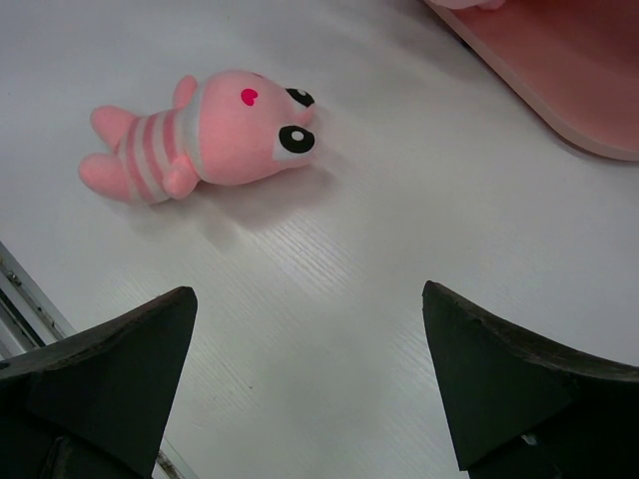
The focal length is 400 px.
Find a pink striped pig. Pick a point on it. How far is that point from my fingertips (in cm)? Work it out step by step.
Where the fingertips would meet: pixel (307, 293), depth ≈ 14.9 cm
Pink striped pig: pixel (234, 130), depth ≈ 29.7 cm
Ahead = object depth − fingertip depth = 29.7 − 14.9 = 14.8 cm
Right of the fingertips ≈ -6.1 cm
Down from the fingertips ≈ -10.4 cm
Total distance = √(ahead² + right² + down²) = √(14.8² + (-6.1)² + (-10.4)²) = 19.1 cm
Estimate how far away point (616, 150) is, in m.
0.324
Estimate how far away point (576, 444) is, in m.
0.062
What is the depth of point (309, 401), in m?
0.316
